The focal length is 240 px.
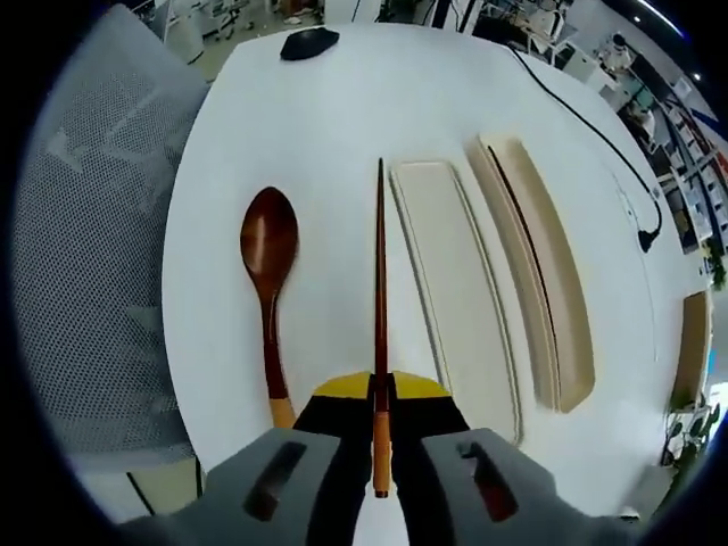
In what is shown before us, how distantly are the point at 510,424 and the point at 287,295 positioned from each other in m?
0.184

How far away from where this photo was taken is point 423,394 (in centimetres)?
8.8

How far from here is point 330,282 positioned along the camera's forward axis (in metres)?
0.148

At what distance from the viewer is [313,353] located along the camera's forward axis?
0.135 metres

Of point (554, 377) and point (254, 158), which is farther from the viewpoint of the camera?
point (254, 158)

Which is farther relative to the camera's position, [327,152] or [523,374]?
[327,152]

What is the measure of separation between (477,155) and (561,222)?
0.094 meters

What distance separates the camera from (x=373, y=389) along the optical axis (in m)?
0.091

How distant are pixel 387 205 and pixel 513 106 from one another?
0.257 meters

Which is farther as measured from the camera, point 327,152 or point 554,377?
point 327,152

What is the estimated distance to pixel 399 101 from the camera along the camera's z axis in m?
0.205

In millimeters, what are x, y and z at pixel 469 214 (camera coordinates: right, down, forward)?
(69, -38, 170)

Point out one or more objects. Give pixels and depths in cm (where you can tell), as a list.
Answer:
- grey mesh chair (91, 228)
- shallow tray (455, 295): 15.2 cm
- dark wooden spoon (270, 295): 13.5 cm
- black mouse (309, 43)
- white table (341, 114): 19.2 cm

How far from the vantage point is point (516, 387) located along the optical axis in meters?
0.137

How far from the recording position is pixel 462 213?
170 mm

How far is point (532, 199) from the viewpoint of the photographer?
0.169 meters

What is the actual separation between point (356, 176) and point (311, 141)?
56mm

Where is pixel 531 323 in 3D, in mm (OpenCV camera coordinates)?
(114, 44, 147)
